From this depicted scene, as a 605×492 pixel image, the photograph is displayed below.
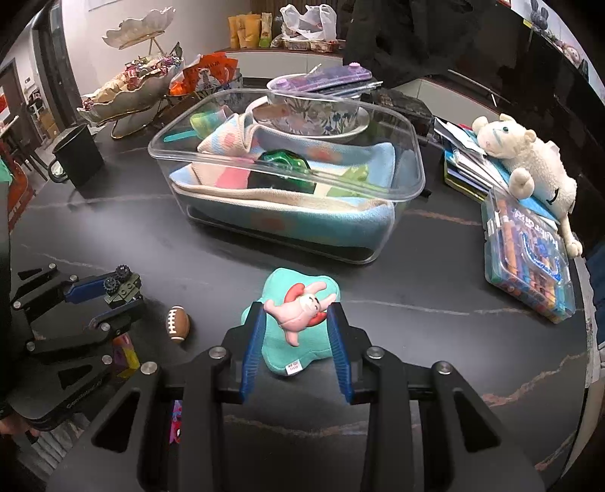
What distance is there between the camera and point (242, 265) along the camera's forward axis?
0.212 metres

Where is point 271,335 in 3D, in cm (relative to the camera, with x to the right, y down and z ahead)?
(-1.7, 6.1, 15.1)

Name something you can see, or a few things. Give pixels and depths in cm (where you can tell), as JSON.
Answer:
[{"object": "clear plastic container", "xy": [378, 242]}, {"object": "pink figurine", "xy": [299, 309], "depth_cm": 11.7}]

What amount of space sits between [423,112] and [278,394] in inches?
16.25

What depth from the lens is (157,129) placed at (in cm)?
37.5

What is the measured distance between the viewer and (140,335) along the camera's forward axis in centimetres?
16.8

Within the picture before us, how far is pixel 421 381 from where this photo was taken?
6.3 centimetres

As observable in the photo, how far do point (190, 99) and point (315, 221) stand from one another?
1.040 ft

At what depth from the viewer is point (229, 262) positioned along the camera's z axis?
8.39 inches

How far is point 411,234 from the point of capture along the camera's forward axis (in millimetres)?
234

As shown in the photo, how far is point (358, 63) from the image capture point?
907mm

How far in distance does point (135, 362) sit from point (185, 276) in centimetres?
9.7

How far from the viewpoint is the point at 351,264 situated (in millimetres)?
214

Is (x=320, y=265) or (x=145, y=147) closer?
(x=320, y=265)

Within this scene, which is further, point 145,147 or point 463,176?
point 145,147

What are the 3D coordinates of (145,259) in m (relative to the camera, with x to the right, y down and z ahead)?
(-0.163, 0.013, 0.213)

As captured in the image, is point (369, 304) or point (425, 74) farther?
point (425, 74)

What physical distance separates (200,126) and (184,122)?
0.047 metres
